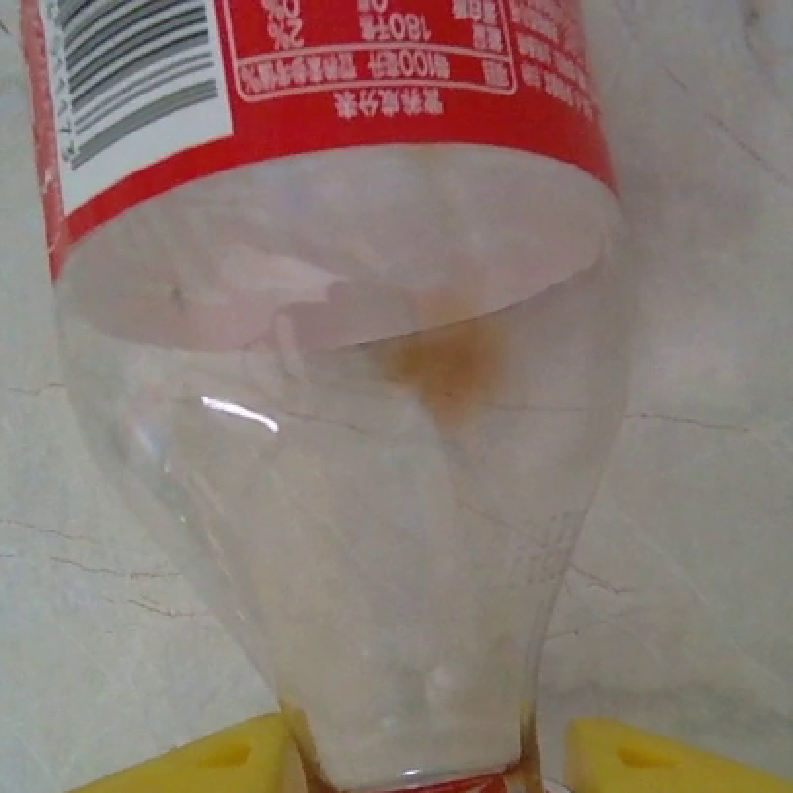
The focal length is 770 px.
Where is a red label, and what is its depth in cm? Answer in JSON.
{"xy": [158, 96], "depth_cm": 6.1}
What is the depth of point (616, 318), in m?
0.103
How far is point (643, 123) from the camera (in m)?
0.108
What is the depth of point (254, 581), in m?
0.081
